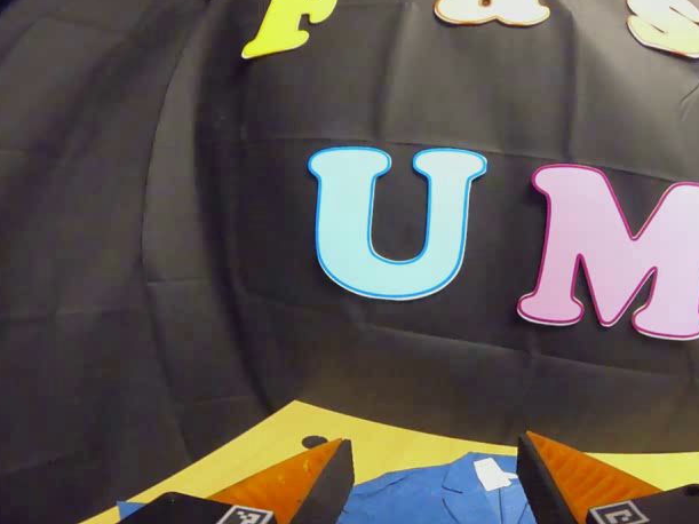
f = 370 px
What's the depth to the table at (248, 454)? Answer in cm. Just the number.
59.3
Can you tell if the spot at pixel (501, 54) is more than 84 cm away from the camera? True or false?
False
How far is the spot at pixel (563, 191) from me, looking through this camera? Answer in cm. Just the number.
52.8
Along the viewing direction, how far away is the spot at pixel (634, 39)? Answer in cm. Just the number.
43.8
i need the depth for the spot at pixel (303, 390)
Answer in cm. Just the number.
82.8
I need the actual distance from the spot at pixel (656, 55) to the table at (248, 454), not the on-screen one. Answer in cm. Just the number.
120.4
